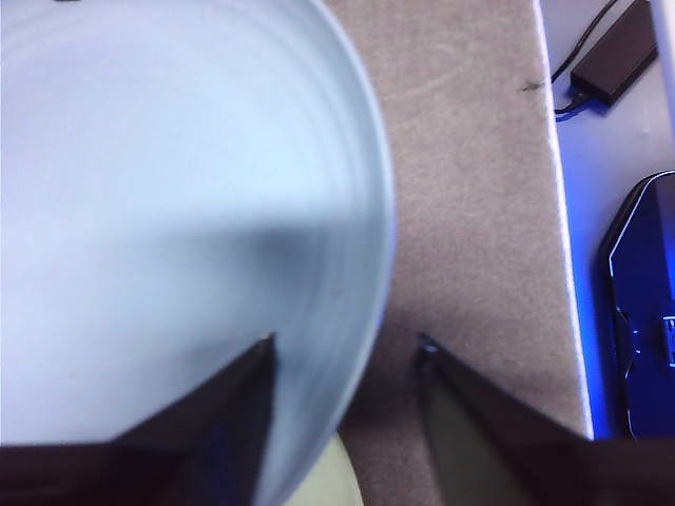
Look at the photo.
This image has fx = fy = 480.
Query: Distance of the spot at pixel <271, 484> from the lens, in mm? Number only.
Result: 135
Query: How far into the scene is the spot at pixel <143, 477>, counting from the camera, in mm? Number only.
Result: 63
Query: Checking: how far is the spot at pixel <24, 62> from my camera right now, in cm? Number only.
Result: 16.2
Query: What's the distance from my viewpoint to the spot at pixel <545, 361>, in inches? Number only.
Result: 8.7
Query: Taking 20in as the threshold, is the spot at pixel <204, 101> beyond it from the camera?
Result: Nope
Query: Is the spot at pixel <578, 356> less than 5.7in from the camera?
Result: Nope
